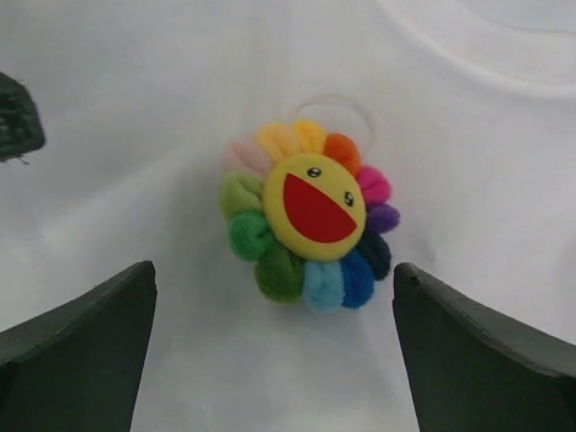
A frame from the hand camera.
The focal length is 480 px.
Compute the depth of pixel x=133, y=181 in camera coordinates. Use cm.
roughly 17.3 centimetres
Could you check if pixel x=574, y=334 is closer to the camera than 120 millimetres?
no
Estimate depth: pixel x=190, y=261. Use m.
roughly 0.171 metres
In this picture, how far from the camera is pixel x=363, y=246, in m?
roughly 0.171 metres
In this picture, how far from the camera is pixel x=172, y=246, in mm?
roughly 171 millimetres
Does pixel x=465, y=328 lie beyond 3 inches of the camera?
yes
